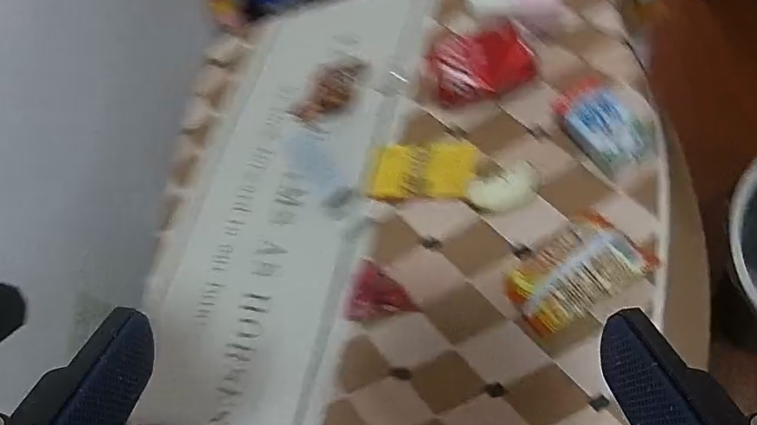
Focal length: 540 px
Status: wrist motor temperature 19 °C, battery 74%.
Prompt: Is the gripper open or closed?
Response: The gripper is open.

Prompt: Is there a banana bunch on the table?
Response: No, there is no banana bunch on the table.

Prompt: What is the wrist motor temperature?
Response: 19 °C

Prompt: How much is the width of the thing seen at column 482, row 66 in cm? Round it. Number only.
Response: 10

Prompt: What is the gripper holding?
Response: Nothing

